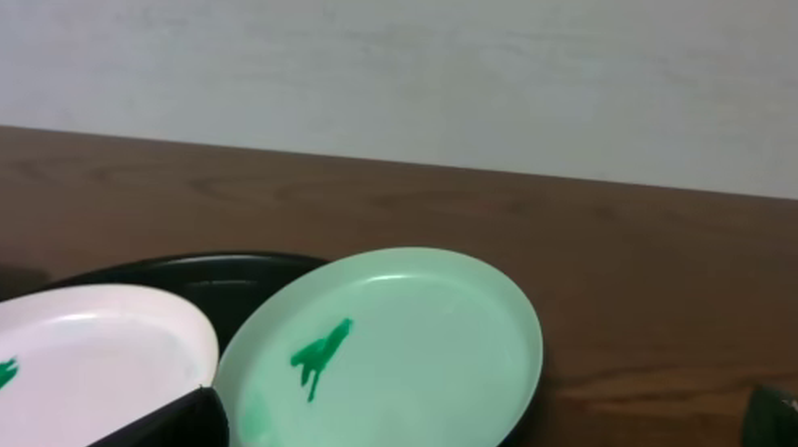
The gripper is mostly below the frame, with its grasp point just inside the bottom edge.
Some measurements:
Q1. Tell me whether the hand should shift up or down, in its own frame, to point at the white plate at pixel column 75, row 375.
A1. down

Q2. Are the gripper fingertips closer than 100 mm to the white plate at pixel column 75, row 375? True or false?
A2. false

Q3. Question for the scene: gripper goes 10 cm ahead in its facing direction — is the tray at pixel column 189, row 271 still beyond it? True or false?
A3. true

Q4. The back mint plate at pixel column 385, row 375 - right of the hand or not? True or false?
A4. false

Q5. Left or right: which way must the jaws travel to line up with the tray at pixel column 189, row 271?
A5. left

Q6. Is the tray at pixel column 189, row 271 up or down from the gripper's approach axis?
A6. down

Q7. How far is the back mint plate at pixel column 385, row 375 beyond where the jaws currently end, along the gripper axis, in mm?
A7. 173 mm

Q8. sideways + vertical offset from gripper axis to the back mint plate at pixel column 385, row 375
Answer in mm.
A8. left 52 mm, then down 127 mm

